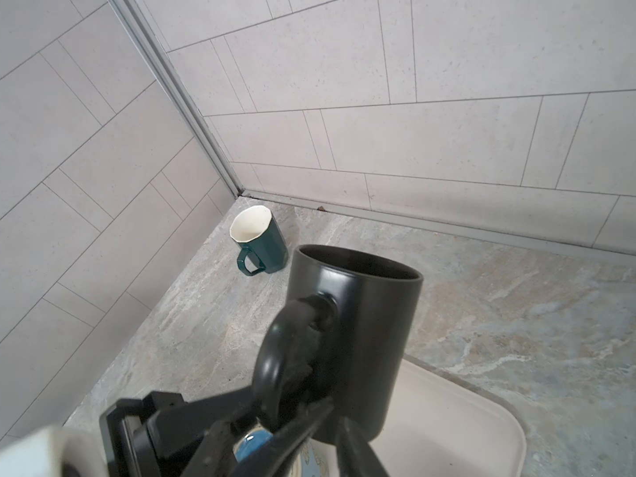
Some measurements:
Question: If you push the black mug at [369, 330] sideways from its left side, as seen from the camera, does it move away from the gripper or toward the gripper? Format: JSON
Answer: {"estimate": "away from the gripper"}

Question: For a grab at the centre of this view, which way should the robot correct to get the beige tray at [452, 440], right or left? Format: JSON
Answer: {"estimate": "right"}

